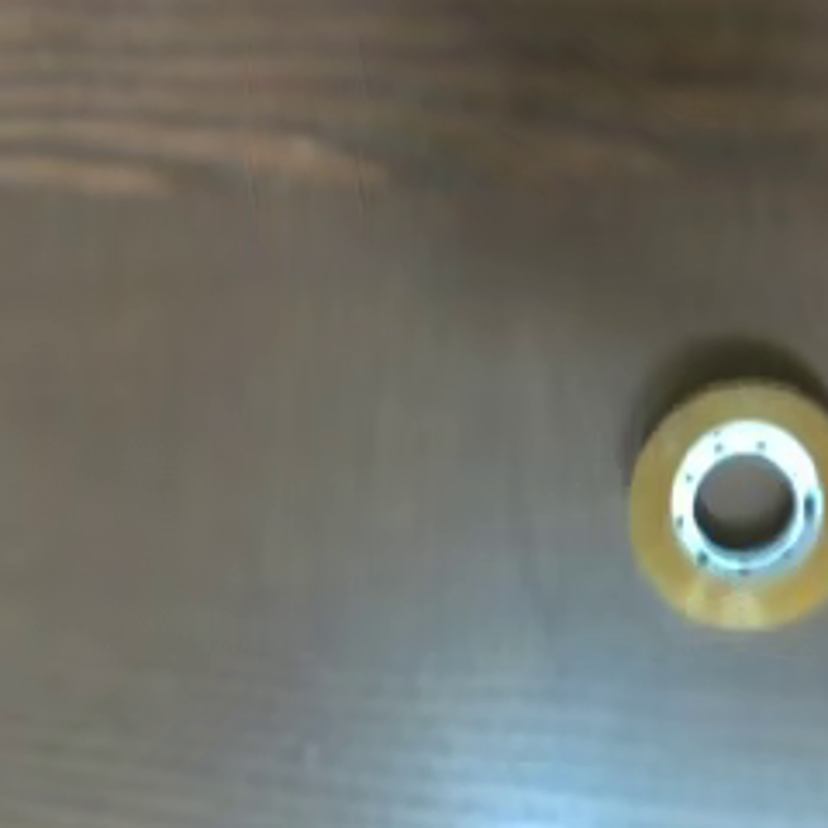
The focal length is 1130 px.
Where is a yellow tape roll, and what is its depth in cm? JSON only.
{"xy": [753, 584], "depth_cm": 25.9}
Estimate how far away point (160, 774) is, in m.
0.296
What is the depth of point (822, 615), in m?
0.273
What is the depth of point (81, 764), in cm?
29.9
